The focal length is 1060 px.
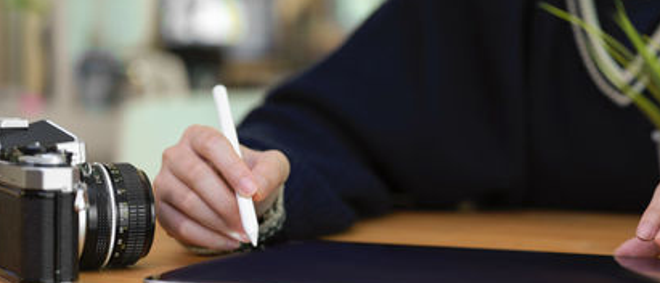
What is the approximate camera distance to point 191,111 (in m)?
1.58

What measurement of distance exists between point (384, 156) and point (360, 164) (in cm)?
7

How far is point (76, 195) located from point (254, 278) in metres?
0.12

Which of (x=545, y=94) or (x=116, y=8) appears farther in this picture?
(x=116, y=8)

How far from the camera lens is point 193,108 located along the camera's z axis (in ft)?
5.21

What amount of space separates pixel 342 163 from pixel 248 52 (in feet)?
10.5

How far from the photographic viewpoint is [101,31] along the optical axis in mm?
3446

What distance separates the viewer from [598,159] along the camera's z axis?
3.95 feet

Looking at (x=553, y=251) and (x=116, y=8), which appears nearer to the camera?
(x=553, y=251)

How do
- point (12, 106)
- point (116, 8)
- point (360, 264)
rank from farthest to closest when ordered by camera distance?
point (116, 8), point (12, 106), point (360, 264)

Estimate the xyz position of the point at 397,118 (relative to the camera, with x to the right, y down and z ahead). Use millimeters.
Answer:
(79, -27, 1232)

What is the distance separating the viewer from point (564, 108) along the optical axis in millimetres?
1219

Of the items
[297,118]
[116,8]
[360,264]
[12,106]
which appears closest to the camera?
[360,264]

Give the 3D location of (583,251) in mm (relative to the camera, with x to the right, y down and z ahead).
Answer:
(195, 84, 803)

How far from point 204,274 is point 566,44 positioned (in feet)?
2.18

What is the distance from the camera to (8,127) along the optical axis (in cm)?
71

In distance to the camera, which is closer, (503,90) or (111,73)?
(503,90)

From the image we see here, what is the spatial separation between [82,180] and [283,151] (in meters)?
0.30

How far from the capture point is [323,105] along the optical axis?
1207 millimetres

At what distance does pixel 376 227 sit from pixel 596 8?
384 mm

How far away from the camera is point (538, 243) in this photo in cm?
85

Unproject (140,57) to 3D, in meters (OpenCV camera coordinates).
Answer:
(-0.60, -0.27, 3.38)

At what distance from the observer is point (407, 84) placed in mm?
1252
